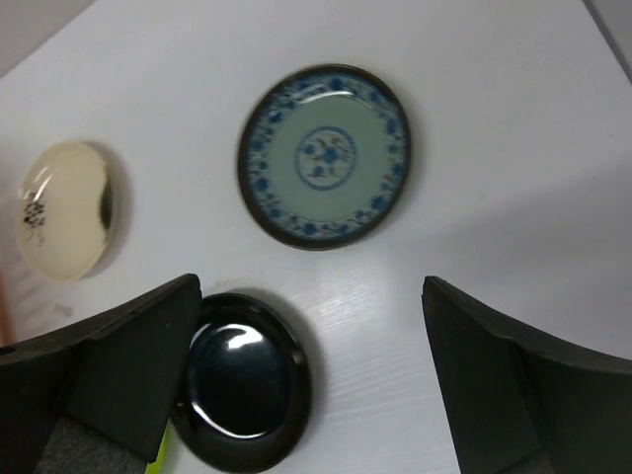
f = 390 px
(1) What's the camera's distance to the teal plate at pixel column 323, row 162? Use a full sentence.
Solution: The camera sees the teal plate at pixel column 323, row 162 at a depth of 32.5 cm.
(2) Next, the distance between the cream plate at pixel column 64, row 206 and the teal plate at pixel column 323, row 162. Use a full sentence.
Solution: The teal plate at pixel column 323, row 162 lies at a distance from the cream plate at pixel column 64, row 206 of about 30.9 cm.
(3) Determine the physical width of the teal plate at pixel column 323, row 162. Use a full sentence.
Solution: To fit around the teal plate at pixel column 323, row 162, the fingers should spread 14.8 cm.
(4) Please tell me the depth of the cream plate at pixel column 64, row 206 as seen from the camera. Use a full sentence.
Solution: Measured from the camera, the cream plate at pixel column 64, row 206 is 42.9 cm away.
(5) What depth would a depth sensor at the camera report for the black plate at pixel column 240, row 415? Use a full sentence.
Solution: In camera coordinates, the black plate at pixel column 240, row 415 has a depth of 33.2 cm.
